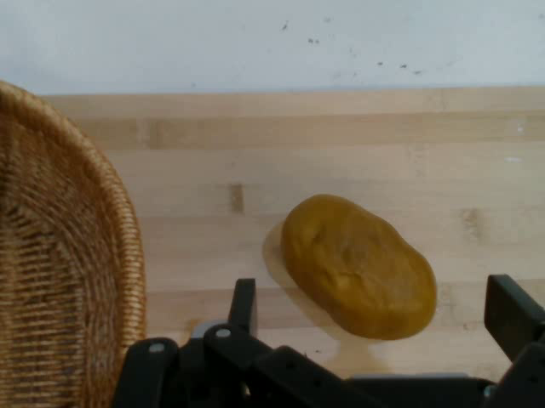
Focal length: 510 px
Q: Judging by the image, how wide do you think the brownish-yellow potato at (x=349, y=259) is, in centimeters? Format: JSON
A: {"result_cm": 5.6}
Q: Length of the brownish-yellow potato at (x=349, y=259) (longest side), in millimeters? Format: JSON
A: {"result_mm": 91}
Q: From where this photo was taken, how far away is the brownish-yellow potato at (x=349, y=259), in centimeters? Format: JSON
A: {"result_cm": 26.2}
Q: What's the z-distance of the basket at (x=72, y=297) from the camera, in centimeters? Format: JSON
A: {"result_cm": 29.8}
